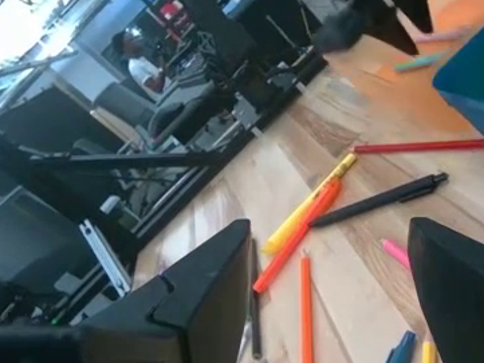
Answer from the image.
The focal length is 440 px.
### Say how the jaws should travel, in their own frame, to arrive at the yellow stick seen at [276, 241]. Answer in m. Format: JSON Count right and up and forward as positive.
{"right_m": -0.024, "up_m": -0.180, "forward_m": 0.292}

### If I wanted my jaws lined up with the red pencil seen at [461, 143], how far would I slide sideways, in m? Format: JSON Use signs: + is right.
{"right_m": 0.128}

### Forward gap along the gripper's axis between gripper tips and the red pencil seen at [461, 143], in m? Format: JSON
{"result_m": 0.237}

### How far to go forward till I'm level with the orange pencil seen at [330, 192], in m? Format: JSON
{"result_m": 0.306}

